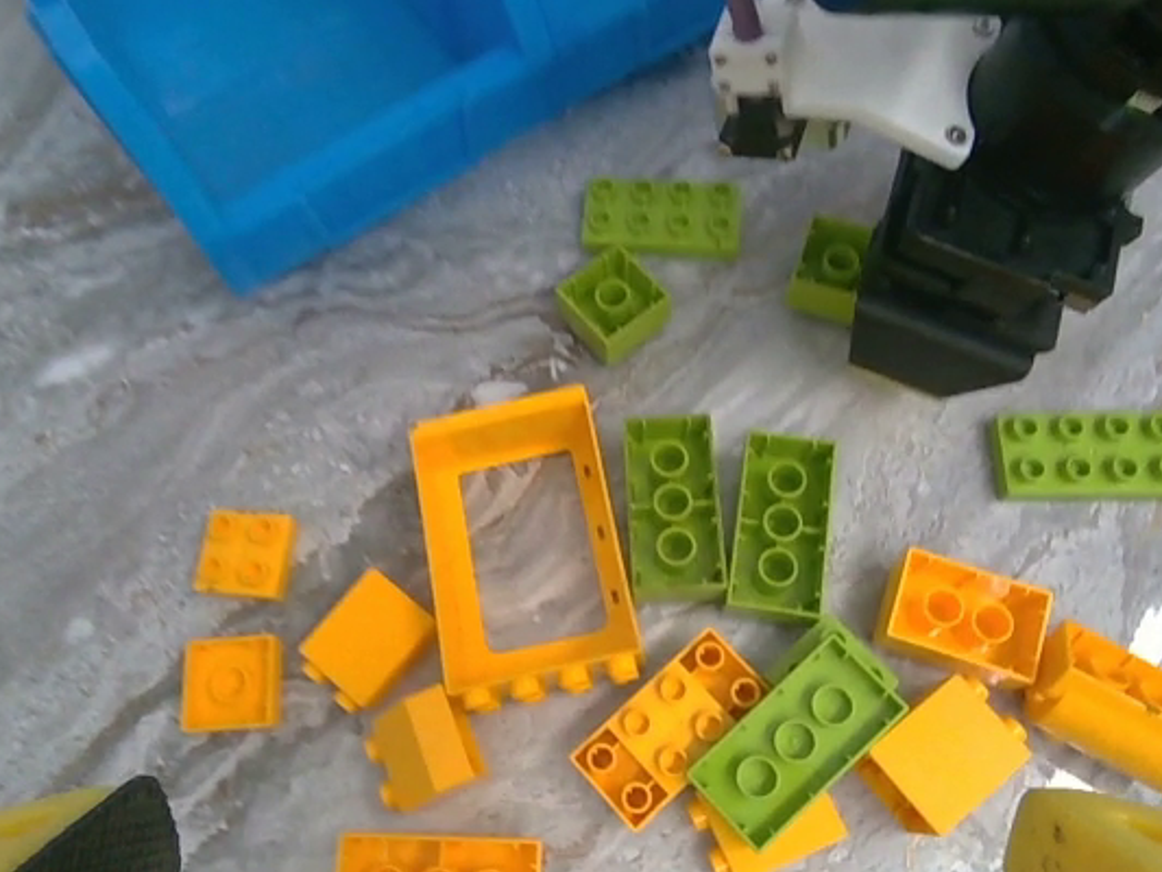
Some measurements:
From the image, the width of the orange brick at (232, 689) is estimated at 3.5 centimetres.
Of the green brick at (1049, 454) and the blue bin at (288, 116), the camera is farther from the blue bin.
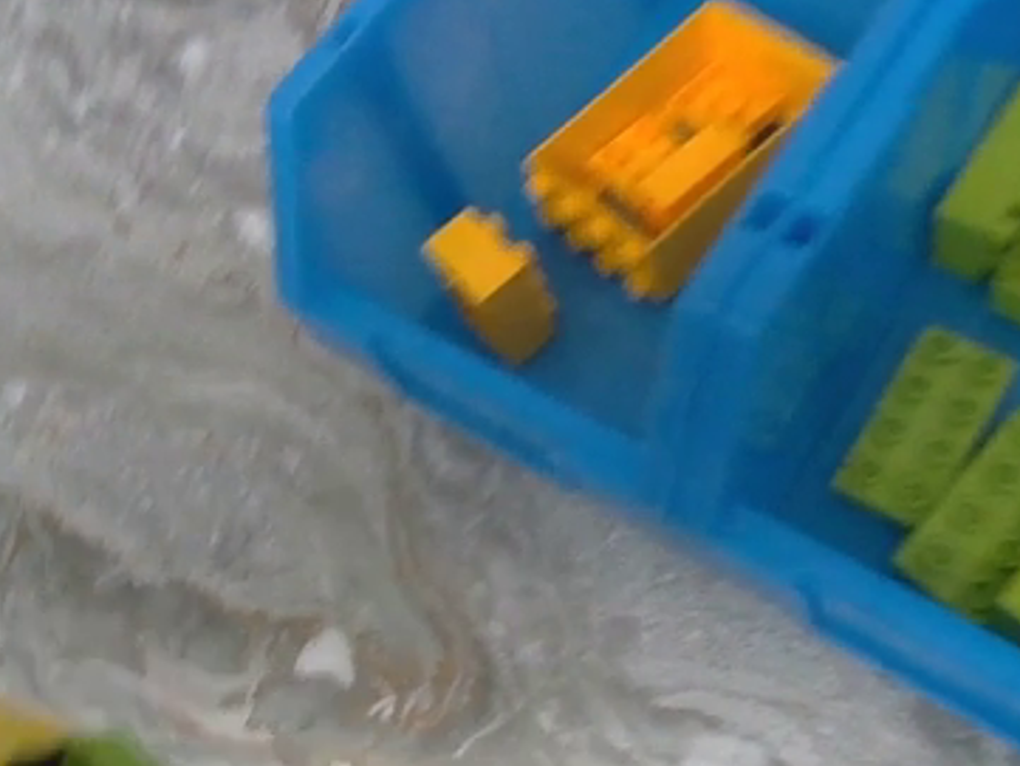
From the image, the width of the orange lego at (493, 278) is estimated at 2.9 centimetres.
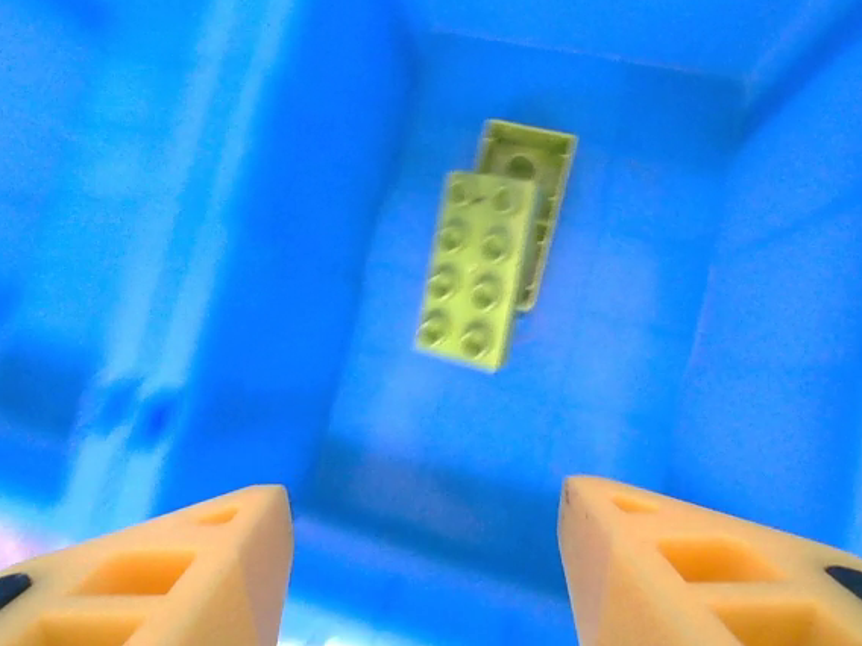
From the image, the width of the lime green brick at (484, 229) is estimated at 3.2 centimetres.
